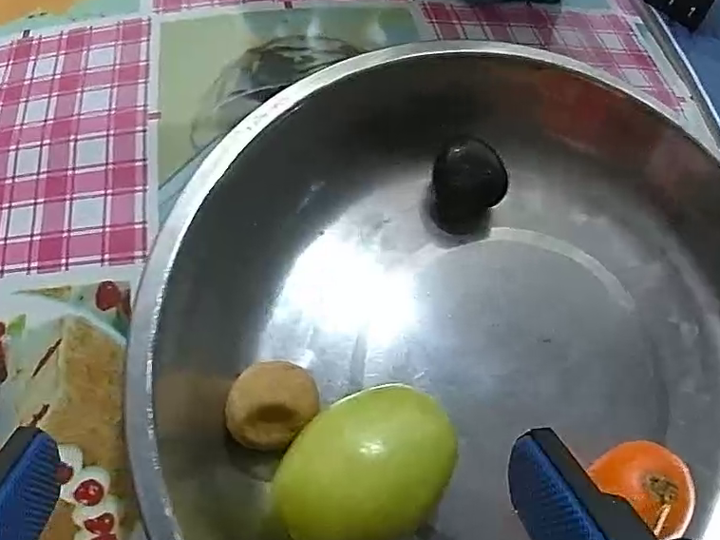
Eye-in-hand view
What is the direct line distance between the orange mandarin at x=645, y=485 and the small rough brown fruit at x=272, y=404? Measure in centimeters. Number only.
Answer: 11
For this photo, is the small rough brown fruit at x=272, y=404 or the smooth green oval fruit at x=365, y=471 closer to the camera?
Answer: smooth green oval fruit
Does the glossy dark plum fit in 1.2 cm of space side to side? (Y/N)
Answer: N
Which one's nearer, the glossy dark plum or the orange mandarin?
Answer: orange mandarin
